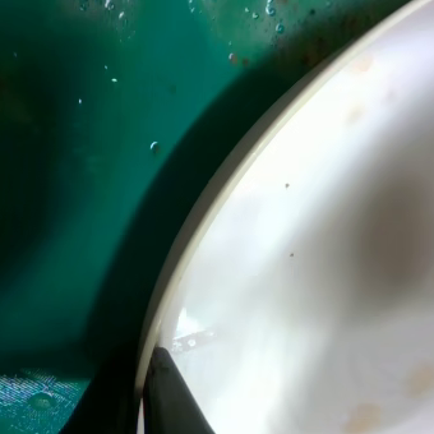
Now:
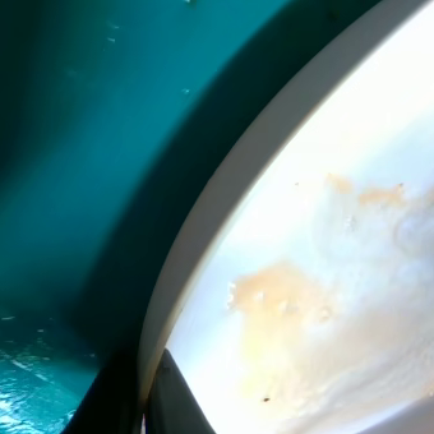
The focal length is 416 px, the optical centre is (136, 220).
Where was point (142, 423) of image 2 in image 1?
on the gripper
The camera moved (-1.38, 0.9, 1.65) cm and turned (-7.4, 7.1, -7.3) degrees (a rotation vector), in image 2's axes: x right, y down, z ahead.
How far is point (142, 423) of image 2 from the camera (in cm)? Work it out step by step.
Same point in image 1: it moves with the camera, so can't triangulate
Depth by eye ≈ 7.7 cm
